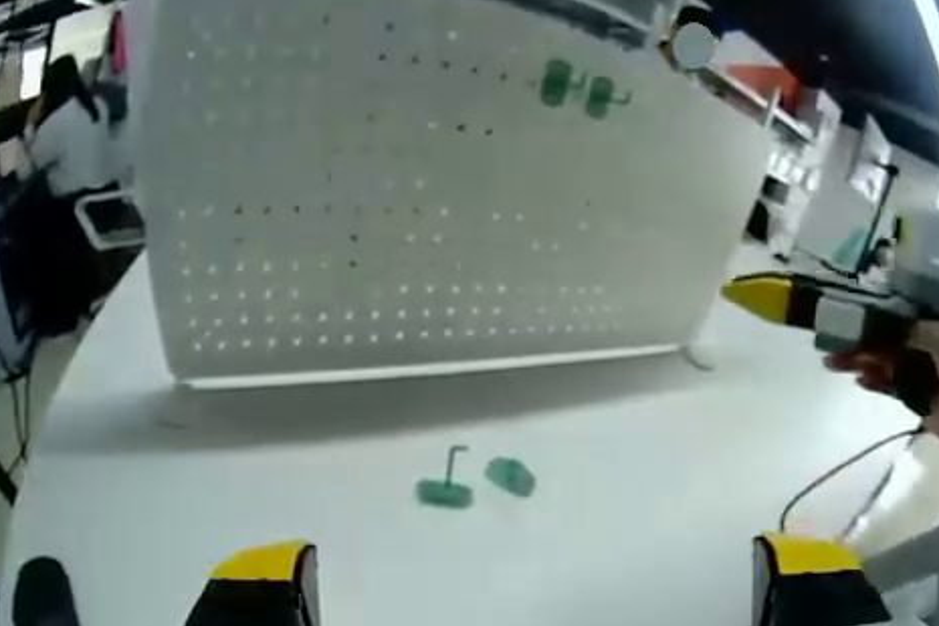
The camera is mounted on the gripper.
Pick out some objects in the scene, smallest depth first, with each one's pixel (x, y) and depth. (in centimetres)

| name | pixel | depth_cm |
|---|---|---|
| green plastic hook | [445, 493] | 32.6 |
| green plastic hook | [558, 81] | 33.4 |
| green plastic hook | [511, 475] | 35.7 |
| green plastic hook | [602, 95] | 36.0 |

